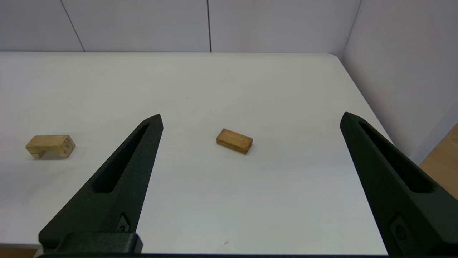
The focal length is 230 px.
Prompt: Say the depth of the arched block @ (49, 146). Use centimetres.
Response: 40.9 cm or so.

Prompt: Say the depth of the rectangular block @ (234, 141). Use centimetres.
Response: 43.5 cm or so.

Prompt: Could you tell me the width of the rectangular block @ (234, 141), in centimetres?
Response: Somewhere near 3.4 cm.

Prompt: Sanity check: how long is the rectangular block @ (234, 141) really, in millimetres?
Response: About 67 mm, I think.

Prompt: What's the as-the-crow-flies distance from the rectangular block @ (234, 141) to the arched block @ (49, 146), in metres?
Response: Somewhere around 0.331 m.

